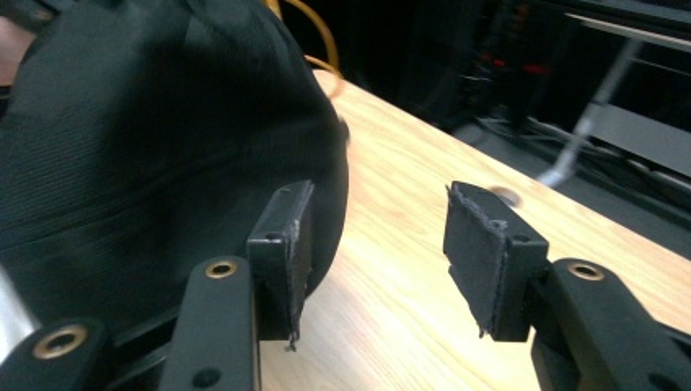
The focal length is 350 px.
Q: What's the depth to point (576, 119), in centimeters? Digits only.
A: 192
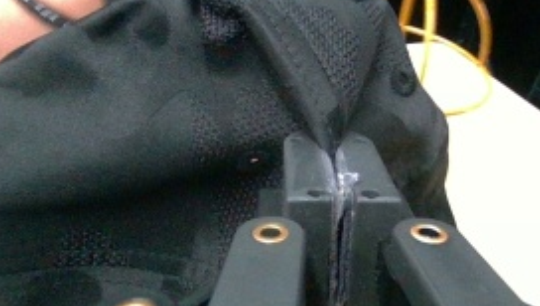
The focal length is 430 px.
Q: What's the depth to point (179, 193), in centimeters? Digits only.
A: 13
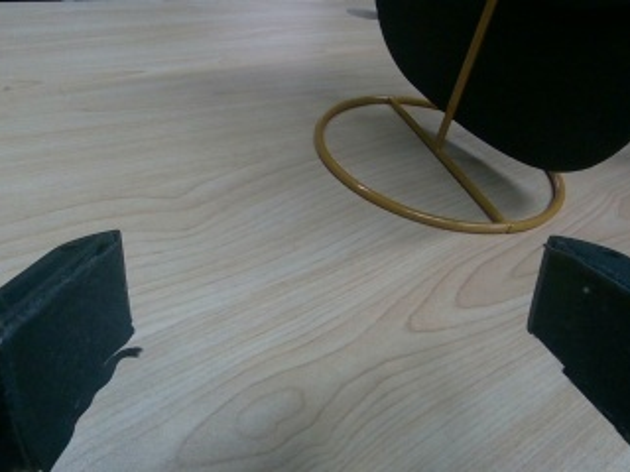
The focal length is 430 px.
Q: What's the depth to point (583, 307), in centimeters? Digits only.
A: 8
